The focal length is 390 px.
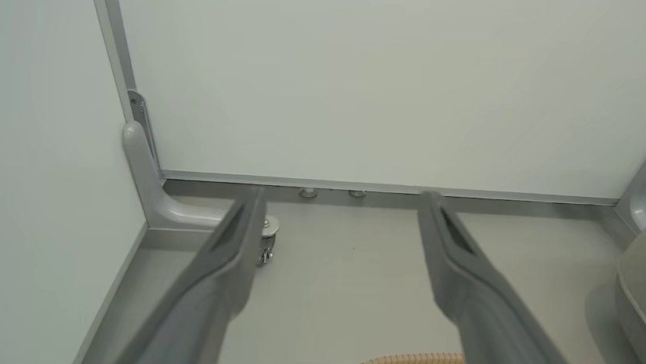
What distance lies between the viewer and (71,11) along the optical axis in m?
0.38

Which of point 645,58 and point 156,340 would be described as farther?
point 645,58

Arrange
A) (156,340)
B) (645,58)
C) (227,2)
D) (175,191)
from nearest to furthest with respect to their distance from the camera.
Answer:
(156,340)
(227,2)
(645,58)
(175,191)

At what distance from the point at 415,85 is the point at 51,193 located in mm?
506

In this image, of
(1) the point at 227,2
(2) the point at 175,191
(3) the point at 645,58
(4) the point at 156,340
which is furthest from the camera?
(2) the point at 175,191

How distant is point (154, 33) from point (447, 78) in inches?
17.65

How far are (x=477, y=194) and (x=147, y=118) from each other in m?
0.62

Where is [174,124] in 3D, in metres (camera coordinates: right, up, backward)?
(-0.250, 0.098, -0.647)

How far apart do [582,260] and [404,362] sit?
533mm

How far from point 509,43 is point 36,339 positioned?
701mm

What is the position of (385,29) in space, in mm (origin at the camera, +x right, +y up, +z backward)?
(92, 224, -557)

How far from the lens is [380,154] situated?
0.69 meters

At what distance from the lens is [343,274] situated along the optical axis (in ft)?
2.15

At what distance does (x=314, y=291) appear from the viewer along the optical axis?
62.6 centimetres

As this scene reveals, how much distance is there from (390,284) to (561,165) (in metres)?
0.40

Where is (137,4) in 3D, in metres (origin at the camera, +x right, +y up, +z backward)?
(-0.258, 0.249, -0.530)

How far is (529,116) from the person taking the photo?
64.7 cm

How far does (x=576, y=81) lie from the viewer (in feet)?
2.00

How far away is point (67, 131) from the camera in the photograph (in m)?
0.39

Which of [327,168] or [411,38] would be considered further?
[327,168]

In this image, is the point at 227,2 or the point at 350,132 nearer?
the point at 227,2

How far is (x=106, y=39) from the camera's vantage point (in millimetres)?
446

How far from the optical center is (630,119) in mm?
653
